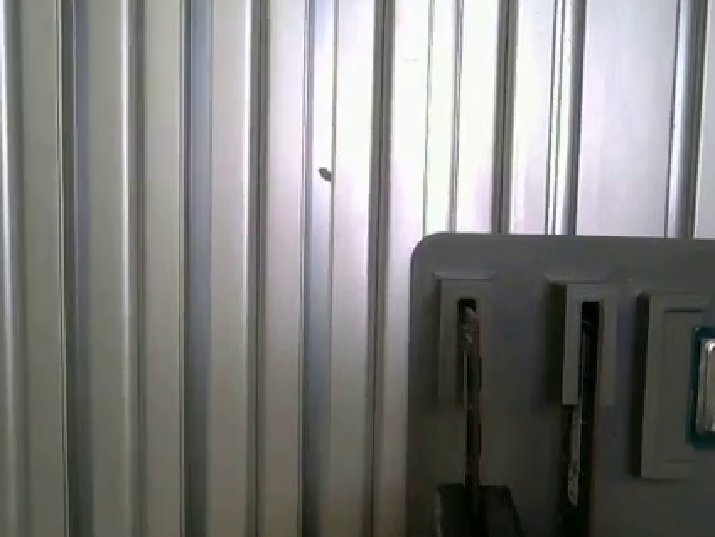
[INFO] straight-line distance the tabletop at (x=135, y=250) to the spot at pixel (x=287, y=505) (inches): 3.9
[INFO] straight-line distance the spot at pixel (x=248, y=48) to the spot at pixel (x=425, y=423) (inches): 5.2
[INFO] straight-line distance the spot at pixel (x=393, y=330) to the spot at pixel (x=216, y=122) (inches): 3.5
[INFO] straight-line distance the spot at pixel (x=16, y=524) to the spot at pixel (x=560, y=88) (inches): 9.2
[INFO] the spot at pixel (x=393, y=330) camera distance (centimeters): 21.9
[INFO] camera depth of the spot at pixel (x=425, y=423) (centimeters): 21.1
